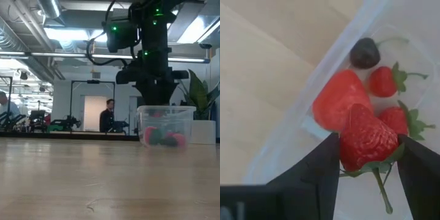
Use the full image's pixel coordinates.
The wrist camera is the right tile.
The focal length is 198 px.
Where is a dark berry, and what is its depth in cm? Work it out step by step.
Location: (365, 53)
Opposite edges: (349, 59), (378, 49)
Apparent size = √((378 − 349)² + (59 − 49)²) = 31 px
True size ≈ 2.5 cm
Depth = focal length × true size ÷ apparent size = 198 × 2.5 ÷ 31 = 16.0 cm
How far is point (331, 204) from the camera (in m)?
0.073
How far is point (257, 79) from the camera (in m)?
0.163
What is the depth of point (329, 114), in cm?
14.1
